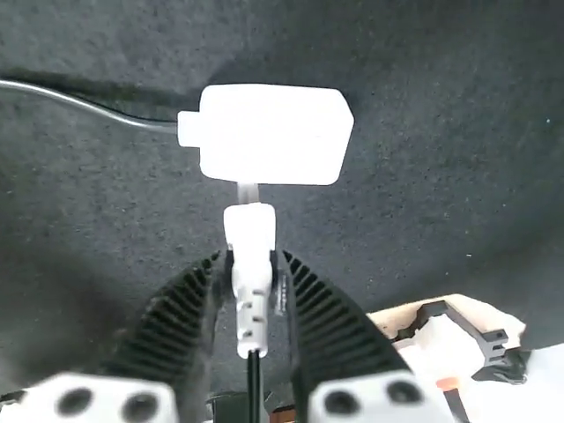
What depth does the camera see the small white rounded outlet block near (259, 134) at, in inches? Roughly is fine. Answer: Roughly 5 in from the viewpoint.
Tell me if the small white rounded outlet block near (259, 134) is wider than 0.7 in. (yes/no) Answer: yes
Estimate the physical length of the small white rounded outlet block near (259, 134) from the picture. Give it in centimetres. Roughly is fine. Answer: It comes to about 6 cm.
